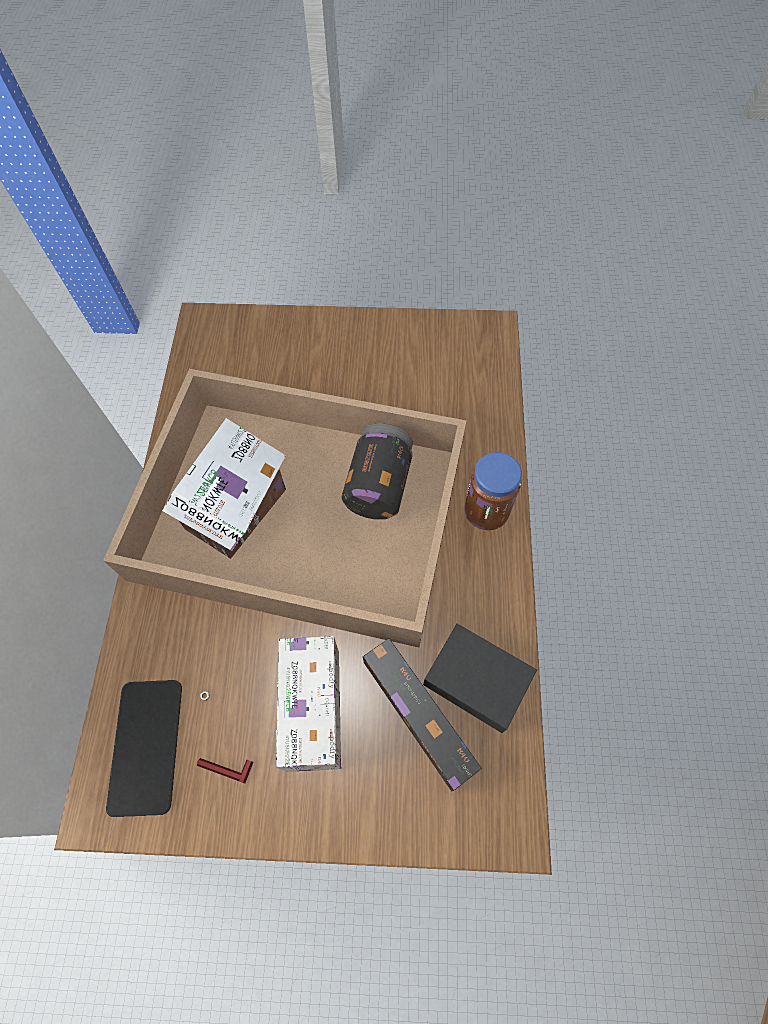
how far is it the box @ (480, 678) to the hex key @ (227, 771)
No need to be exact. 31 cm
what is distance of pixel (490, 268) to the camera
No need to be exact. 215 cm
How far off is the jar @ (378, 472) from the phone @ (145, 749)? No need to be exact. 44 cm
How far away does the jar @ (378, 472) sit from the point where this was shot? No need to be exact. 83 cm
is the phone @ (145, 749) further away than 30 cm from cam yes
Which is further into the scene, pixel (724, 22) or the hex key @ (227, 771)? pixel (724, 22)
